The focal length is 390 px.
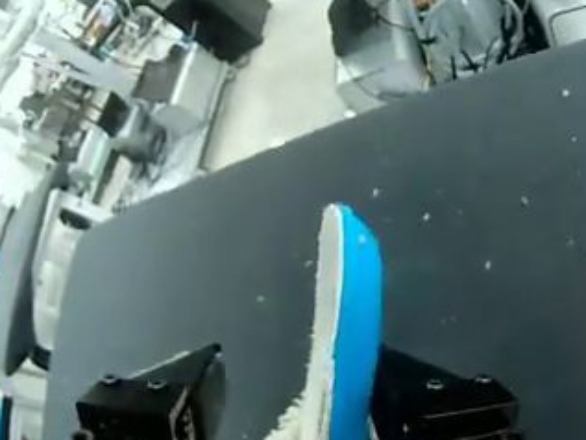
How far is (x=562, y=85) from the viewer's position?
0.165m

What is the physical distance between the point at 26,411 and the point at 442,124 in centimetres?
133.1

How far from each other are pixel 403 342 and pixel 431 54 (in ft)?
2.797

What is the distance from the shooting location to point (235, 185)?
12.89 inches

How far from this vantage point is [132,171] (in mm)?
2366

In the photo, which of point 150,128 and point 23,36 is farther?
point 150,128

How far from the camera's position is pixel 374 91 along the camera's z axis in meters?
0.952

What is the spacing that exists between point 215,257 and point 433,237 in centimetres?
17.9

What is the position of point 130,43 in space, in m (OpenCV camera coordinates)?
(-1.784, -1.921, 3.701)

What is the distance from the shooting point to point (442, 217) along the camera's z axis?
0.630 feet

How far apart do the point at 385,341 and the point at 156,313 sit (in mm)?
230

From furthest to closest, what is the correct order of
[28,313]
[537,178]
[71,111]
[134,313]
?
[71,111] → [28,313] → [134,313] → [537,178]

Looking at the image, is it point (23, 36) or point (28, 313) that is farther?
point (23, 36)

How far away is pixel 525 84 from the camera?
0.597ft

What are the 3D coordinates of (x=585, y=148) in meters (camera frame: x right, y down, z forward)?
(0.141, -0.034, 0.149)

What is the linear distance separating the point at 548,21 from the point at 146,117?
2.093m

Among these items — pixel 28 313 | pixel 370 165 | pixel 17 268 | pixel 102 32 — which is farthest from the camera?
pixel 102 32

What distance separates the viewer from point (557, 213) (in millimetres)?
151

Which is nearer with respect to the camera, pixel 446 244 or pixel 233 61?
pixel 446 244

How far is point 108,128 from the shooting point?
2.121 meters

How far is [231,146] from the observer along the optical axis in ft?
5.898

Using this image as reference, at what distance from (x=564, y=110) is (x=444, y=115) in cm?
7.3

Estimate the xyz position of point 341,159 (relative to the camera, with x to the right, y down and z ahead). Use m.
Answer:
(0.032, -0.040, 0.256)
